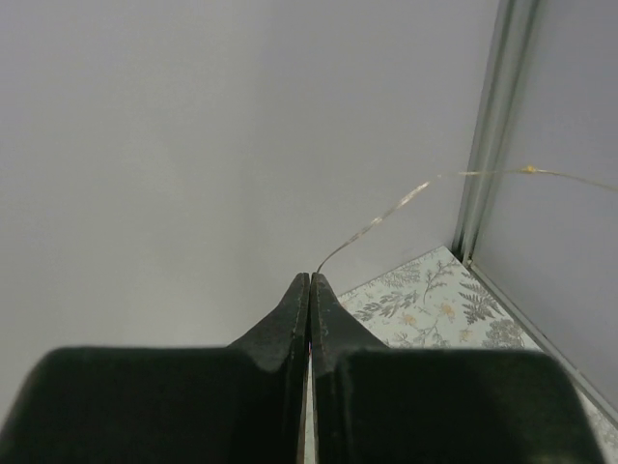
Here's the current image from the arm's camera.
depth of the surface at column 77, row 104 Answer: 272 mm.
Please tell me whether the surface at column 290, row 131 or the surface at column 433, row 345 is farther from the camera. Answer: The surface at column 433, row 345.
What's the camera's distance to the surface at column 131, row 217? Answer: 352 mm.
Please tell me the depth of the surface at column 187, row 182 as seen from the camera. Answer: 354 mm.
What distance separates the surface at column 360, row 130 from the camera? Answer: 399 mm.
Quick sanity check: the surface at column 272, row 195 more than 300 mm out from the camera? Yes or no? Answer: Yes.
